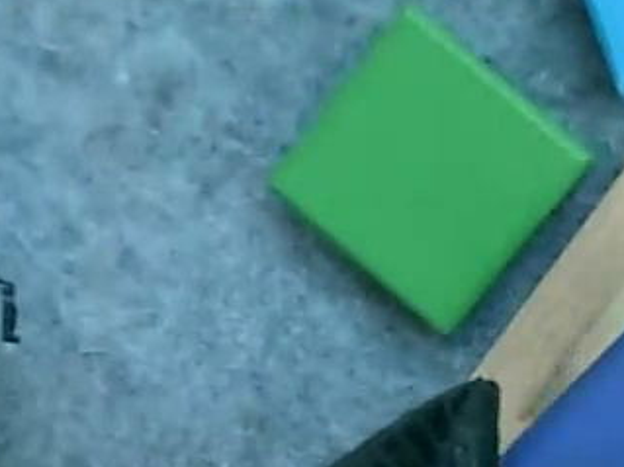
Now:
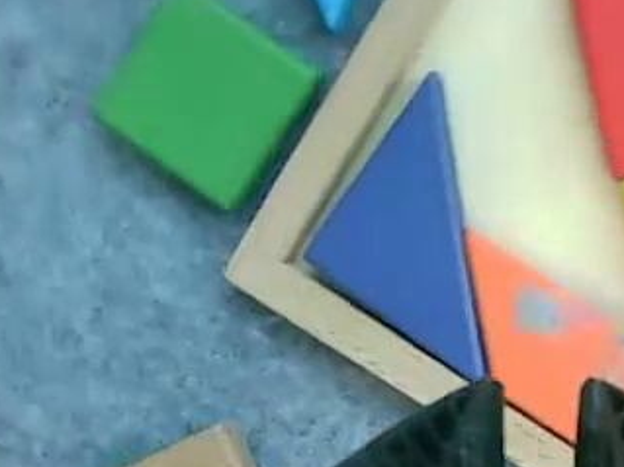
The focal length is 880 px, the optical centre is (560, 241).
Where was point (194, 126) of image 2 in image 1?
[412, 217]
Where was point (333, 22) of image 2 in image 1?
out of view
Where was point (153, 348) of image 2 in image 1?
out of view
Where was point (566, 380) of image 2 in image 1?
out of view
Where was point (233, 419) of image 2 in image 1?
out of view
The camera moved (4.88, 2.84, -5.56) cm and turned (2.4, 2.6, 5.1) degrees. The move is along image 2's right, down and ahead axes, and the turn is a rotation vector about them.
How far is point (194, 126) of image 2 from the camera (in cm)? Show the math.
Same point in image 1: (412, 217)
Lens distortion: small
Without the rotation = (412, 217) rotated by (-2.4, -2.6, -5.1) degrees = (371, 269)
Parallax in x = 371 − 194 = 177 px
Pixels from centre = 371 − 560 = -189 px
Depth = (focal length × move right − pixels from centre × move ahead) ÷ parallax = (880 × 4.88 − (-189) × (-5.56)) ÷ 177 = (4294.4 − 1050.84) ÷ 177 = 3243.56 ÷ 177 = 18.3 cm
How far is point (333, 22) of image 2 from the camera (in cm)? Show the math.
Same point in image 1: out of view, so can't triangulate
Depth by eye ≈ 18.3 cm
